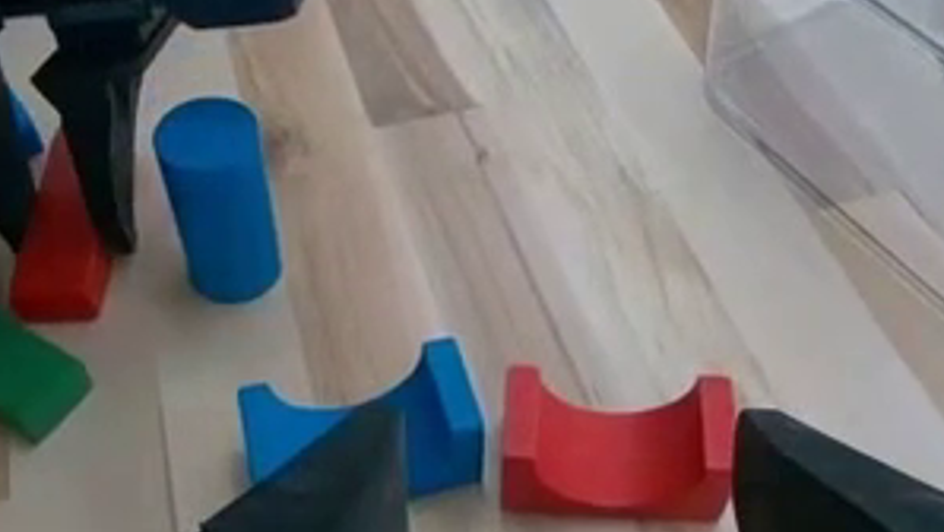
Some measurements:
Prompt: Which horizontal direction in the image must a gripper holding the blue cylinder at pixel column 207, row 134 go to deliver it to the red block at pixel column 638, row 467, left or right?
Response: right

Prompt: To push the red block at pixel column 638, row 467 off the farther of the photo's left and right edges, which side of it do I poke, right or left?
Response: right

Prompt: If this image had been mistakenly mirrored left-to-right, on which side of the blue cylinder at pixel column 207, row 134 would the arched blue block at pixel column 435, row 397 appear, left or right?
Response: left

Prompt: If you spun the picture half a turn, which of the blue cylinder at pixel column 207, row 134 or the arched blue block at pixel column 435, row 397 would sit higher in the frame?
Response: the arched blue block

